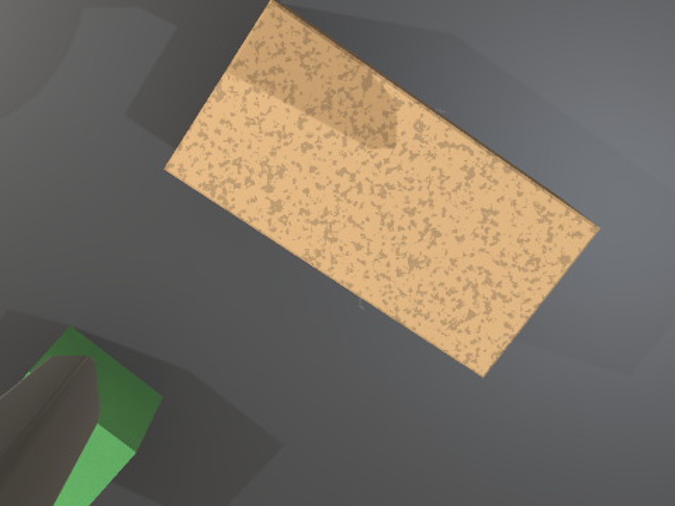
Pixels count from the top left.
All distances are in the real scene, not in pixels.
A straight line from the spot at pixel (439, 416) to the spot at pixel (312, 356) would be 50 mm long.
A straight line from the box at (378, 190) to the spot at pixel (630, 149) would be 96 mm long.
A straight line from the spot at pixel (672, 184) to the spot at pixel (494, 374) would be 87 mm long.
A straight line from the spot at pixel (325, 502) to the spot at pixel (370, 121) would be 152 mm long.
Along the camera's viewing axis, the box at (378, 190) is 232 mm out.
